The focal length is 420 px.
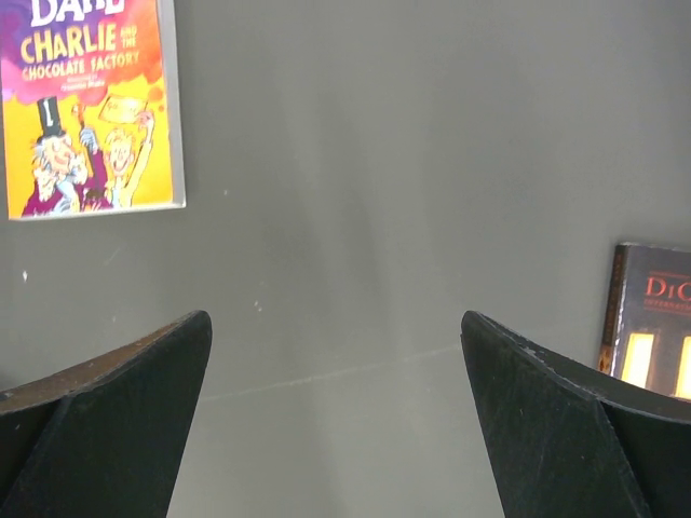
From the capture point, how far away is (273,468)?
0.302 metres

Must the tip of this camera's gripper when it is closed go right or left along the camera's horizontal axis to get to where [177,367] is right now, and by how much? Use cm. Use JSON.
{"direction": "left", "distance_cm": 4.3}

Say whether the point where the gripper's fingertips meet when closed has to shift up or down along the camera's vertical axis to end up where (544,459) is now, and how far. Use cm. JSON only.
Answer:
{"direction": "down", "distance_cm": 2.2}

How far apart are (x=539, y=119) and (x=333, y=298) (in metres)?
0.190

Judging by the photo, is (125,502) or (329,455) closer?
(125,502)

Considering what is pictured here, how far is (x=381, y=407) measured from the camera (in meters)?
0.297

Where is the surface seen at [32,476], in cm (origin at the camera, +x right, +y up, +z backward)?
(-4.8, -3.3, -6.4)

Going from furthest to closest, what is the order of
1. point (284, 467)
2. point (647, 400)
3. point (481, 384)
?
point (284, 467), point (481, 384), point (647, 400)

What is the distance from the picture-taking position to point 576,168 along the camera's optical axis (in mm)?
289

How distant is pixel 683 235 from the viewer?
0.284 meters

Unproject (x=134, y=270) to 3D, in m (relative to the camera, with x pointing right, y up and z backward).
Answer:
(-0.156, -0.006, -0.311)

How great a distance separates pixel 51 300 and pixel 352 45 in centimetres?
29.3

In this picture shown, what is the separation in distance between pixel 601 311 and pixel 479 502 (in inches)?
6.18

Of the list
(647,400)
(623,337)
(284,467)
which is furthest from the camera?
(284,467)

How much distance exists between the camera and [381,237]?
29.9cm

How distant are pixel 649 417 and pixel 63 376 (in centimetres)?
10.7

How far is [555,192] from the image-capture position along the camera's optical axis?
29.0cm

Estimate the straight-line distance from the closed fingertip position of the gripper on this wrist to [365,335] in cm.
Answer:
15.4

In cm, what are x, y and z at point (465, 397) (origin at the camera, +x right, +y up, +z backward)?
(8.4, -9.4, -29.3)

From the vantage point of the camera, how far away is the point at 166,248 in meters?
0.310

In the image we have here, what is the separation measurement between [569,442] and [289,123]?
274 mm

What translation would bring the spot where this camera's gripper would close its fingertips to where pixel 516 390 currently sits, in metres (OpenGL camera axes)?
(0.046, -0.011, 0.046)

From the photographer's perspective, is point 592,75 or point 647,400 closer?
point 647,400

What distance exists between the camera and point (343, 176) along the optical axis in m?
0.301

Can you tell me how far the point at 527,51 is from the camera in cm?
29.3

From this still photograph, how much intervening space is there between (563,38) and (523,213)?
12.6 cm

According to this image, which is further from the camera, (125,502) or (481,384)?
(481,384)
